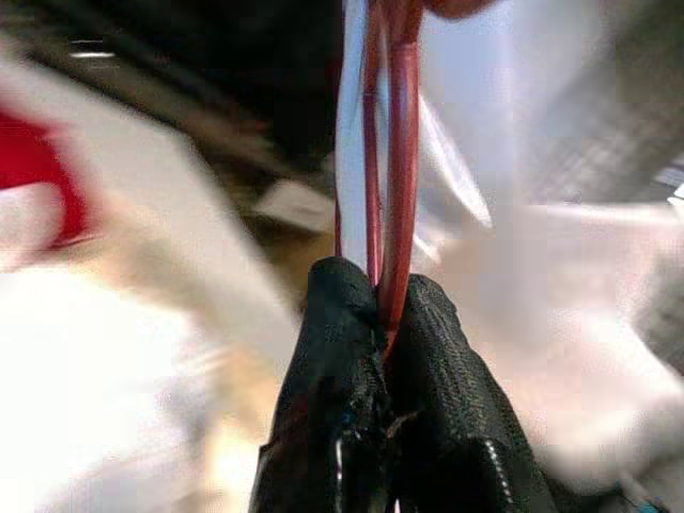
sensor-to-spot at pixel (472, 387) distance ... 6.2 cm
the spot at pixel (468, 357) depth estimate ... 6.7 cm
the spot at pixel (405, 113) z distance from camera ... 6.3 cm
